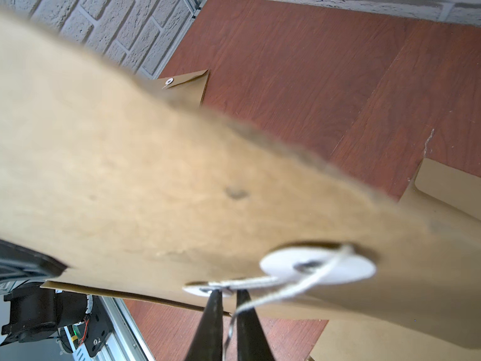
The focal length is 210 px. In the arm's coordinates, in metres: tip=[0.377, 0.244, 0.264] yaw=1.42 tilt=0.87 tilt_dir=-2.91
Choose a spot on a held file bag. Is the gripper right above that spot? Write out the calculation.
Held file bag: at (104, 161)
Where the gripper would land: (299, 272)
Error right in the image ≈ 0.010 m, after correcting for the viewing angle (in raw pixels, the point is left of the landing spot)
Error up in the image ≈ 0.032 m
Image right, in the arm's axes = (cos(yaw), sin(yaw)) = (cos(1.42), sin(1.42)) = (0.150, 0.989)
Image up, in the arm's axes = (-sin(yaw), cos(yaw)) = (-0.989, 0.150)
Move = error right × image right + error up × image up = 0.010 × (0.150, 0.989) + 0.032 × (-0.989, 0.150) = (-0.030, 0.015) m
Goal = tip + move = (0.377, 0.244) + (-0.030, 0.015) = (0.347, 0.259) m
Length of the move = √((-0.030)² + 0.015²) = 0.034 m
Lined up (within 0.02 m)? 0.034 ≥ 0.02, so no
